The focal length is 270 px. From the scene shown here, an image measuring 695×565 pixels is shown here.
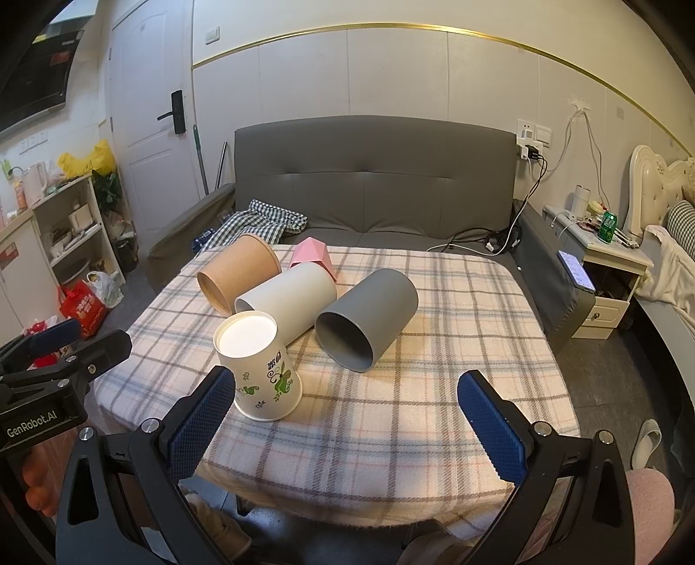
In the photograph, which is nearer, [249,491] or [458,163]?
[249,491]

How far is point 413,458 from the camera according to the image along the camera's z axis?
184 mm

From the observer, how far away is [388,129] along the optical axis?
819mm

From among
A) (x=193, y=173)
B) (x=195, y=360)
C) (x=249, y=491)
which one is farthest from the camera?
(x=193, y=173)

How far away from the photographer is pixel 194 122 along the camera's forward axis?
0.996m

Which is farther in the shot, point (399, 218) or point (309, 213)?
point (309, 213)

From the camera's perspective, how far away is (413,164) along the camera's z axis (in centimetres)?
85.9

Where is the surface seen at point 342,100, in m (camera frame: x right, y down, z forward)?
(-0.023, -0.763, 0.871)

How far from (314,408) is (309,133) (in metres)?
0.973

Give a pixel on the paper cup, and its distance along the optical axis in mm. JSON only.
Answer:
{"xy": [260, 364], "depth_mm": 183}

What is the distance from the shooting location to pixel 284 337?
260 mm

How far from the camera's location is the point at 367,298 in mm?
250

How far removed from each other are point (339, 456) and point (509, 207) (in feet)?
3.294

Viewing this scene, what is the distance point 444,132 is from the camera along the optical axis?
777 millimetres

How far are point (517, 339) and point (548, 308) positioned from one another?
0.457 m

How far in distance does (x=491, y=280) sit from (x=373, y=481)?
13.54 inches

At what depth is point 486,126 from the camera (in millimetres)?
801

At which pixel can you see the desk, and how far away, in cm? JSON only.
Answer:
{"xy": [434, 347], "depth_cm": 28.4}

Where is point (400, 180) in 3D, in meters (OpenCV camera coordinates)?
(0.191, -0.405, 0.897)
